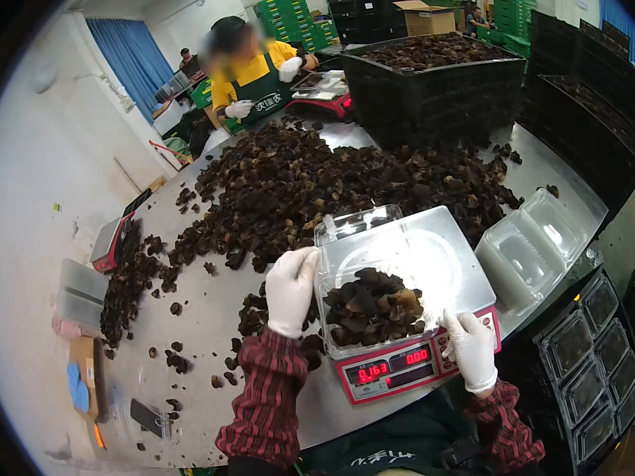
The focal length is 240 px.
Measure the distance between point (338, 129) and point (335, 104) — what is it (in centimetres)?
10.3

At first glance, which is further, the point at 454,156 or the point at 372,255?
the point at 454,156

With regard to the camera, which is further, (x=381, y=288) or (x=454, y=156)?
(x=454, y=156)

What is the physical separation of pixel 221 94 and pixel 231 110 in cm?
15.9

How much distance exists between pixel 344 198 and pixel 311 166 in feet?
0.527

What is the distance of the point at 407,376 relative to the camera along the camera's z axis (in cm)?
35.3

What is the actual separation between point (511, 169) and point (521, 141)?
0.193m

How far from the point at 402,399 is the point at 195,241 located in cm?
77.2

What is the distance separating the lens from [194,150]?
2.994 metres

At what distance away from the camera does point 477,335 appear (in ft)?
0.810

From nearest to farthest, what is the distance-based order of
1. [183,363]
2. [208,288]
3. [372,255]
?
[372,255] → [183,363] → [208,288]

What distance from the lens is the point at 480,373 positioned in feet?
0.726

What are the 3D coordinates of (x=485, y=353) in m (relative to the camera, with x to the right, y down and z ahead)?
(0.213, 0.148, 0.231)

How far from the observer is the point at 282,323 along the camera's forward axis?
0.995 ft

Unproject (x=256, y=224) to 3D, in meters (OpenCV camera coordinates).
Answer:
(-0.169, -0.038, 0.664)

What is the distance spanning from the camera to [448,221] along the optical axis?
0.425m

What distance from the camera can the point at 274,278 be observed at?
1.039 ft

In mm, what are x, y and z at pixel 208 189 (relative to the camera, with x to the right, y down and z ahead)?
(-439, -194, 897)

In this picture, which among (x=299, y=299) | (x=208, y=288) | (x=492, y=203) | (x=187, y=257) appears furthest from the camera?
(x=187, y=257)

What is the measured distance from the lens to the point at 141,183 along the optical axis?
2202 millimetres

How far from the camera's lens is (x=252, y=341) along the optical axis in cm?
30.5

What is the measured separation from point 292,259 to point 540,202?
1.848 ft

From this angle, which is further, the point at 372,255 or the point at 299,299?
the point at 372,255
